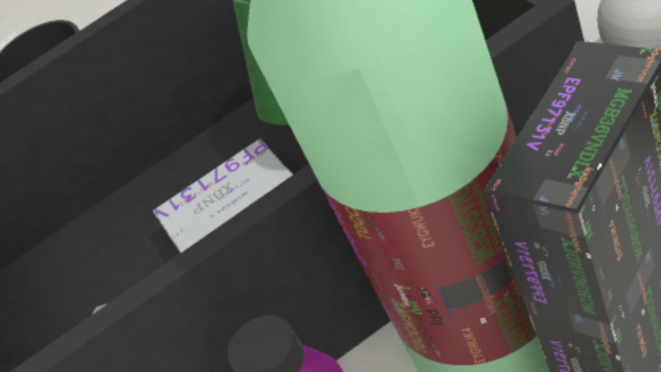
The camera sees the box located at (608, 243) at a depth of 401 millimeters.
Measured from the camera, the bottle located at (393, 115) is 400 millimeters away.
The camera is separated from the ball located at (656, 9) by 613 millimeters.
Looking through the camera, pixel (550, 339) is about 454 millimeters away.
